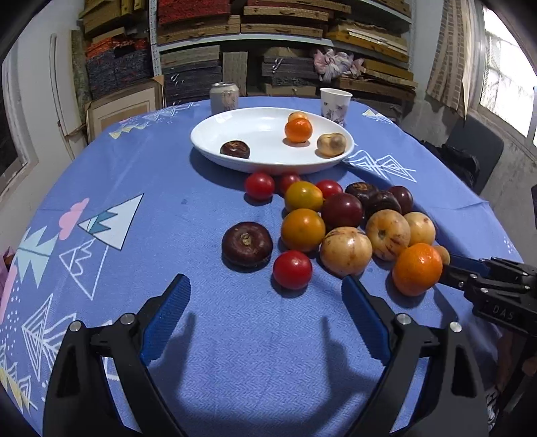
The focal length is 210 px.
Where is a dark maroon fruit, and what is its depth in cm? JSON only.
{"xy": [247, 243], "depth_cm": 16.3}
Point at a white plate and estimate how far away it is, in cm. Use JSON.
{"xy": [258, 126], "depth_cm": 37.1}
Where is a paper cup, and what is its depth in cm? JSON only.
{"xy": [334, 101], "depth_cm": 36.3}
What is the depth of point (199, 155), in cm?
30.3
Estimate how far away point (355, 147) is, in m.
0.338
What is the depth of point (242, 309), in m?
0.143
